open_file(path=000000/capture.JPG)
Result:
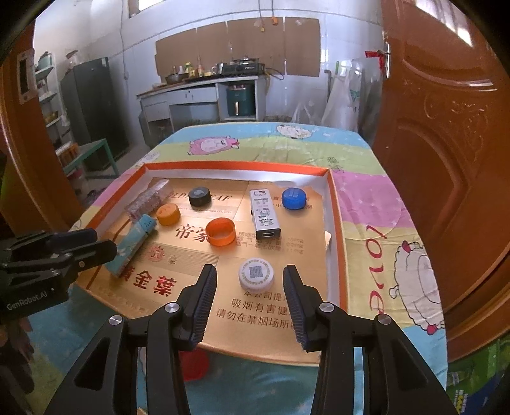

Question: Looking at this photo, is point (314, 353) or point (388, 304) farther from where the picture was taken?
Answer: point (388, 304)

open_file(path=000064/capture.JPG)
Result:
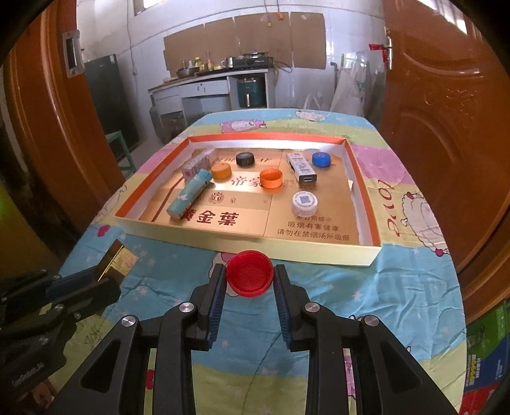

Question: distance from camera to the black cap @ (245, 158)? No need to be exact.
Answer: 30 cm

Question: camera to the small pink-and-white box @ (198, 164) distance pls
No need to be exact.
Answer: 29 cm

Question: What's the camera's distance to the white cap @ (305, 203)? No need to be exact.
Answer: 21 cm

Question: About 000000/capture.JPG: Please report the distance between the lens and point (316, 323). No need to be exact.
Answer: 7 cm

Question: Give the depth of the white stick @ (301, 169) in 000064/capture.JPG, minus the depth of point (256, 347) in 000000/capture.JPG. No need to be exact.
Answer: 13 cm

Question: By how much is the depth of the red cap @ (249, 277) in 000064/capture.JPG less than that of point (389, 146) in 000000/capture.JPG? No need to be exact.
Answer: 52 cm

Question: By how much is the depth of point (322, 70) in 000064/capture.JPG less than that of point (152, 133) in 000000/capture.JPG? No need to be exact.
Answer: 35 cm

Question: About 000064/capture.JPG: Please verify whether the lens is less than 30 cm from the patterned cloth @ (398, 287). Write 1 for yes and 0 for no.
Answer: 1

